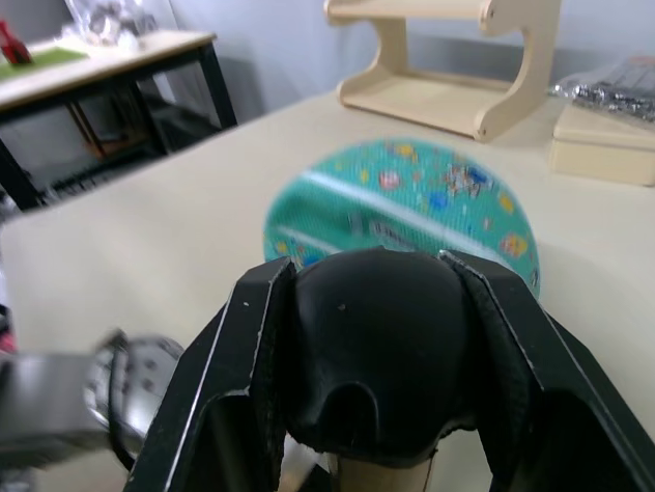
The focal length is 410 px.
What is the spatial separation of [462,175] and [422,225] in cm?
4.5

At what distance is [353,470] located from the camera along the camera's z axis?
6.6 cm

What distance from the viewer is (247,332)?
6.5 cm

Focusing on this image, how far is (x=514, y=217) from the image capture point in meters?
0.244

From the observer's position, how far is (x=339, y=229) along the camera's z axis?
0.263 metres

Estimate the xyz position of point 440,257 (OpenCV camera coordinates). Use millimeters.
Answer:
(25, 3, 91)

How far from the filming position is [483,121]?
0.556 metres

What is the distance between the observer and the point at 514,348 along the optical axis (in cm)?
6.1

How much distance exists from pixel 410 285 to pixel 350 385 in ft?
0.070

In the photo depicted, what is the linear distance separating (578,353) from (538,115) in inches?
25.93

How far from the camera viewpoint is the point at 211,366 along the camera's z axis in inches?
2.42

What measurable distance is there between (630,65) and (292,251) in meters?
0.545

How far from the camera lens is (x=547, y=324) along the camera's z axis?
0.064 metres

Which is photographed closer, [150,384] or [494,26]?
[150,384]

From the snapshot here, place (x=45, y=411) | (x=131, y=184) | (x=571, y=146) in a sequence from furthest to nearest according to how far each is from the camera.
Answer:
1. (x=131, y=184)
2. (x=571, y=146)
3. (x=45, y=411)

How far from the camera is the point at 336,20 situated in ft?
2.271

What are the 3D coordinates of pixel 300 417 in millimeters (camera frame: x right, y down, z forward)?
(-4, 28, 66)

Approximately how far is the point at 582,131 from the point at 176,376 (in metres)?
0.535

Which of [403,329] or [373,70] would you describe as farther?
[373,70]

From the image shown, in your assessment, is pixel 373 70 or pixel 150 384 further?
pixel 373 70

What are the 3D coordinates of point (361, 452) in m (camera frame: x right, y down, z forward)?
(0.005, 0.031, 0.061)

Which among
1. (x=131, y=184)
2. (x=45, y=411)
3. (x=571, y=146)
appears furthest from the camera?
(x=131, y=184)
